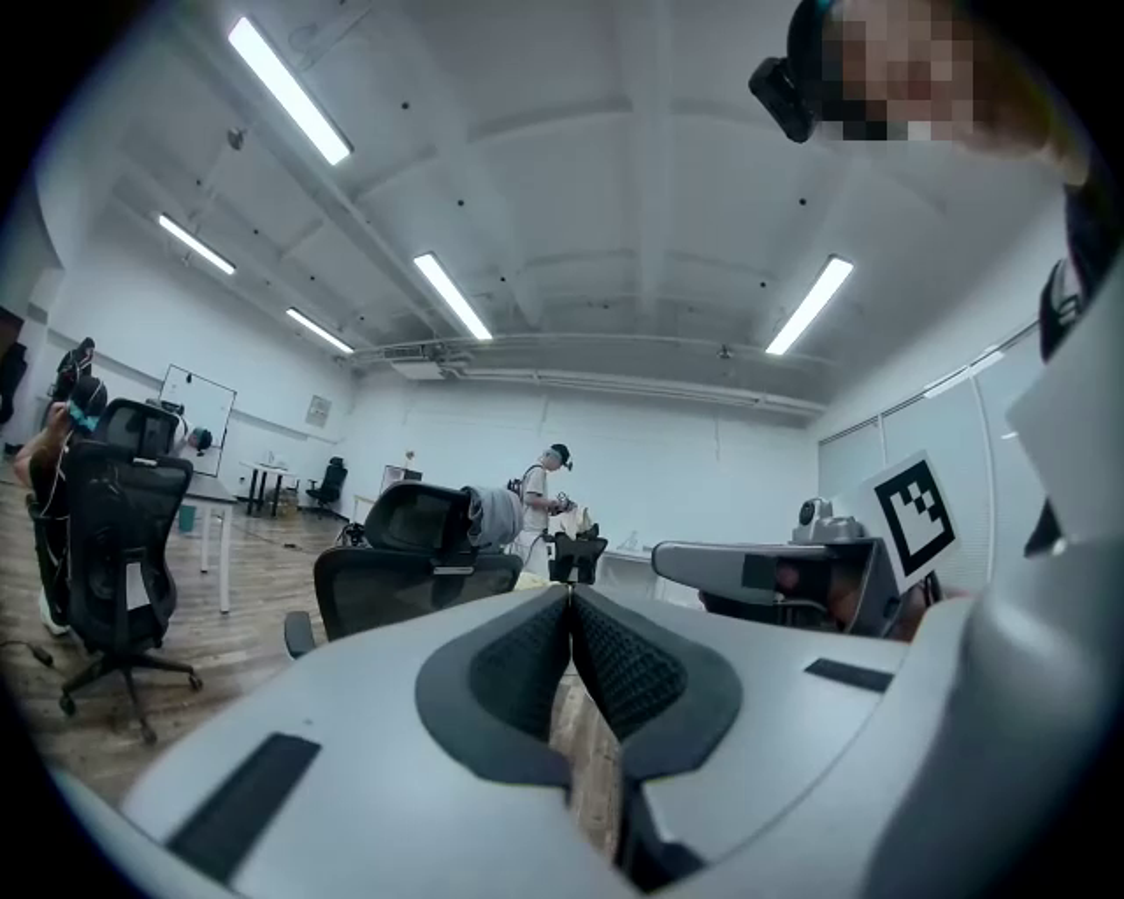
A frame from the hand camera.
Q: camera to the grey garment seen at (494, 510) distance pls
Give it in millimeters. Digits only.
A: 527
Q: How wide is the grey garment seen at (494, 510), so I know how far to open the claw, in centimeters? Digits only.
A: 10.8
